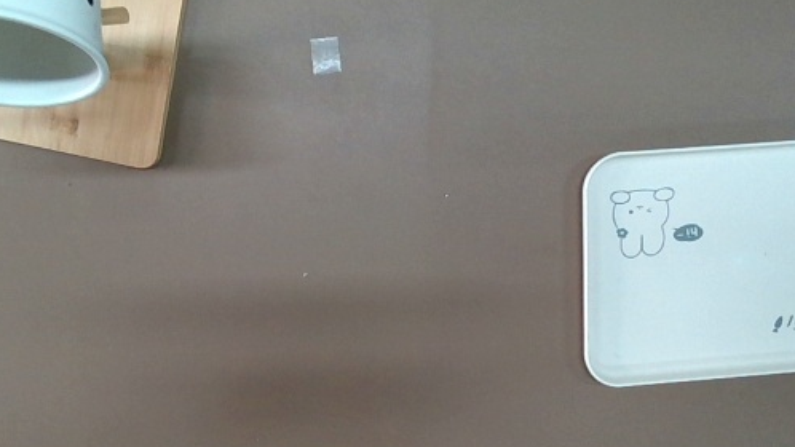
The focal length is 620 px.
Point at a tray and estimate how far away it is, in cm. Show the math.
Location: (722, 248)
Edges: (714, 148), (730, 375)
Size in pixels = sqrt((730 - 714)**2 + (375 - 148)**2) = 228 px
Real size ~ 21.7 cm
Distance from the camera = focal length * real size / size in pixels = 620 * 21.7 / 228 = 59.0 cm
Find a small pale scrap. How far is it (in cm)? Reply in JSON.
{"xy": [324, 45], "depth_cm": 53.3}
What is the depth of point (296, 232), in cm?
55.6
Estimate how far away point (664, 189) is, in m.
0.561
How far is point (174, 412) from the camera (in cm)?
57.7
